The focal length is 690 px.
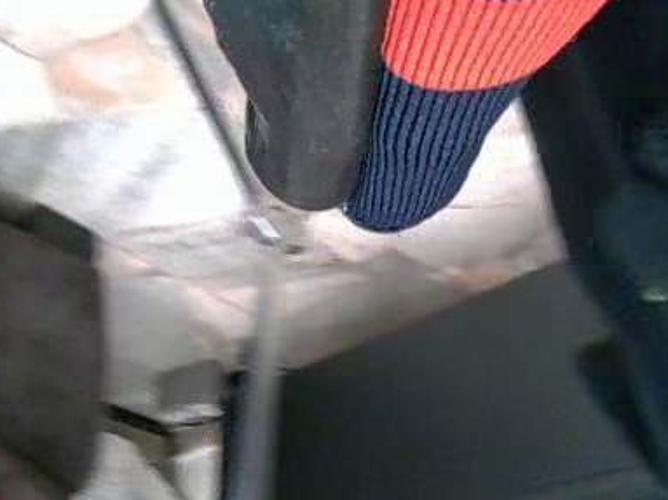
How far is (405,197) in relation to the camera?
0.08 m

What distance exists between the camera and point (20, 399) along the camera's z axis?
3.159 ft

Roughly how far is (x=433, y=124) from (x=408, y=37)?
1.0 centimetres

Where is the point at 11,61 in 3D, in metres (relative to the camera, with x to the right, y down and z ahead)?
(-0.436, -0.255, 0.944)

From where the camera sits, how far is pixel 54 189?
1149 mm

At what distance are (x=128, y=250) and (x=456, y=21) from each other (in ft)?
4.25

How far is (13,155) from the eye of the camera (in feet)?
3.55

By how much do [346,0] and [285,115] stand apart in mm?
17

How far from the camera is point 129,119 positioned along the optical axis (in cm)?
103.3

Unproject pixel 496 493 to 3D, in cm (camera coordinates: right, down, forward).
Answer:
(21.3, 32.0, 91.4)

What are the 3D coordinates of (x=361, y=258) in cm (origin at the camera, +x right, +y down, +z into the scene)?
(5.4, 1.6, 135.4)

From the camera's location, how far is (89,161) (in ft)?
3.61

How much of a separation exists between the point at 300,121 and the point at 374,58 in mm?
12

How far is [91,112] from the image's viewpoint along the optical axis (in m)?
1.02

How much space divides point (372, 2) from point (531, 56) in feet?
0.05

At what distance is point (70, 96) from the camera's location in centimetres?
99.4

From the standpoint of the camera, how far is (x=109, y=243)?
1.27 m
